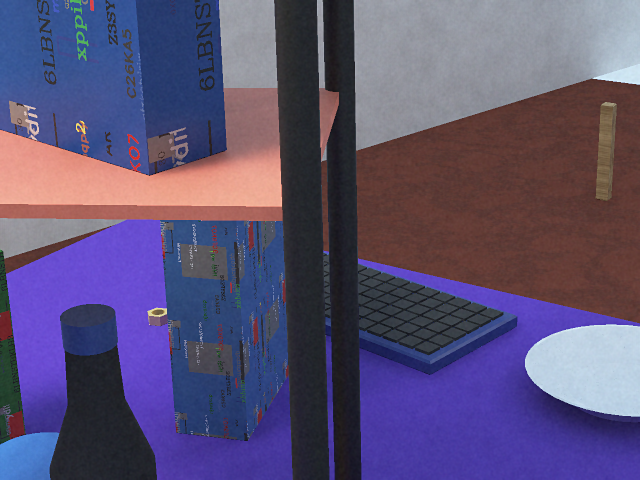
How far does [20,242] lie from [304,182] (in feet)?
10.906

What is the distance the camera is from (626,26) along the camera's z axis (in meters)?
5.591

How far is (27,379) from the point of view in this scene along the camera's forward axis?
1.157 m

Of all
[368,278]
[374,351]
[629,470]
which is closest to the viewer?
[629,470]

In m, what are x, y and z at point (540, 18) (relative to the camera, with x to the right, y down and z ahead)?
(0.878, -0.882, 5.179)

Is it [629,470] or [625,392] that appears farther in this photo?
[625,392]

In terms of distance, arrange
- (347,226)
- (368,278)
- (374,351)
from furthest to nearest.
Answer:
(368,278) > (374,351) > (347,226)

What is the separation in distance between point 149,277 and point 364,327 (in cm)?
27.9

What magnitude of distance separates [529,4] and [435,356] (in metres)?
4.156

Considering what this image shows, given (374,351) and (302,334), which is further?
(374,351)

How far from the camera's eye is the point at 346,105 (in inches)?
31.81

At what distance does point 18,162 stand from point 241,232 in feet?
1.053

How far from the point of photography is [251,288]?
102.6cm

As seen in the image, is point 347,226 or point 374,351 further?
point 374,351

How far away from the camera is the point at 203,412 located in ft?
3.435

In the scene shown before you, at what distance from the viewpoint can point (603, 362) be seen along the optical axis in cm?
114.9

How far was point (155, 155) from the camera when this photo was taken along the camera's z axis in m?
0.660

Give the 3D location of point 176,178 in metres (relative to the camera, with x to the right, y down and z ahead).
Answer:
(-0.072, -0.031, 0.657)

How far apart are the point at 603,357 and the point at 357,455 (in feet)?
1.118

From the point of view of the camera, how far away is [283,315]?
3.678 ft

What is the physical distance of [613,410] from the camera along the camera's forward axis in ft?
3.511

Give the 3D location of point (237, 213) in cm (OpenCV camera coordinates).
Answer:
(-3.9, -1.3, 61.7)

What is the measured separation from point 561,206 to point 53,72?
137.66 inches
